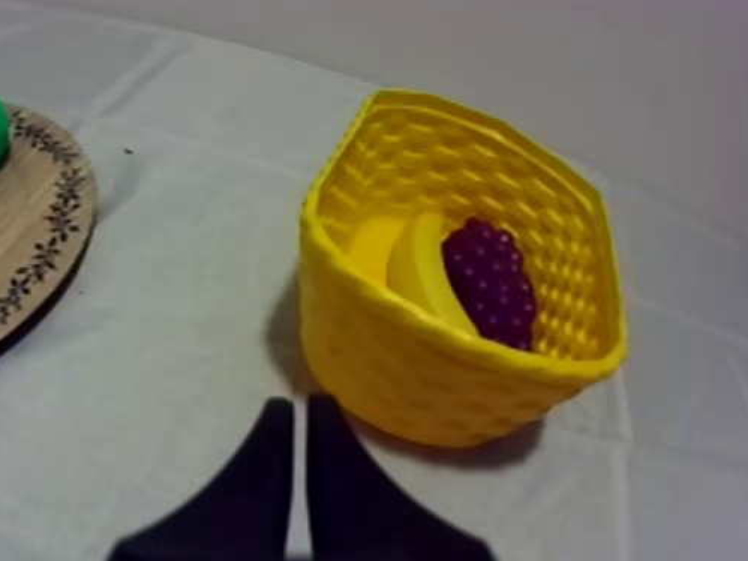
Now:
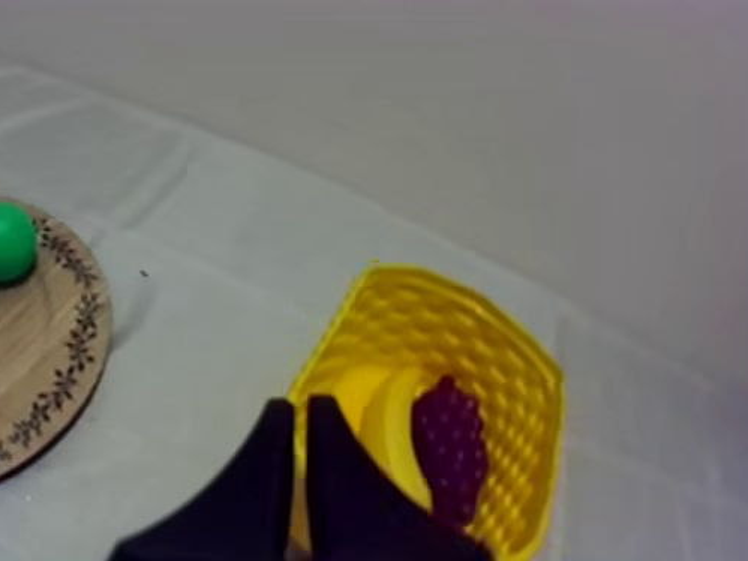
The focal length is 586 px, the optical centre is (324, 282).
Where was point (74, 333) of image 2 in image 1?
[54, 207]
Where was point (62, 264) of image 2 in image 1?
[38, 148]
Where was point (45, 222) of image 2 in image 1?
[19, 114]
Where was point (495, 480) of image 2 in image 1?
[547, 316]
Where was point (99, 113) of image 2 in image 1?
[68, 26]
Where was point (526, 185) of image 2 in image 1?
[520, 45]
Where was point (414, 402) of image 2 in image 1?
[443, 242]
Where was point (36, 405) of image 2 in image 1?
[15, 281]
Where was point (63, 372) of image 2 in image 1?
[44, 245]
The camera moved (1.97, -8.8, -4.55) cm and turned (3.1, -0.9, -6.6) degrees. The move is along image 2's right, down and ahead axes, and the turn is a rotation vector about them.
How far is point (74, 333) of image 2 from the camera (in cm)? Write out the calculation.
Same point in image 1: (54, 207)
Lens distortion: too large to triangulate
Estimated depth ≈ 40.6 cm
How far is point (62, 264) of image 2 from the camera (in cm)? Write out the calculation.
Same point in image 1: (38, 148)
Lens distortion: too large to triangulate
Estimated depth ≈ 44.9 cm
